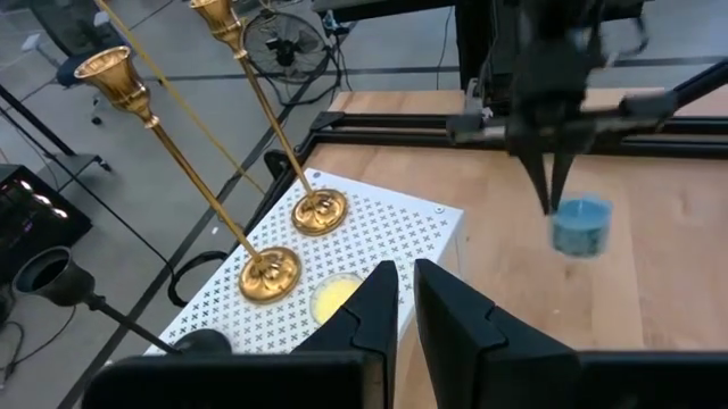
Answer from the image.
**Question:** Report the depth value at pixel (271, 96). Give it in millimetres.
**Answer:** 2738

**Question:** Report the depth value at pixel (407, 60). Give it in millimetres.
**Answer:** 2657

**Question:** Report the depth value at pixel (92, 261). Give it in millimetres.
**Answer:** 1993

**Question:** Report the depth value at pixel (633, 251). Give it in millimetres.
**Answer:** 449

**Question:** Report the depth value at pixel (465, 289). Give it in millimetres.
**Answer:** 83

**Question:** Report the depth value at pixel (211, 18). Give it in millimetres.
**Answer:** 260

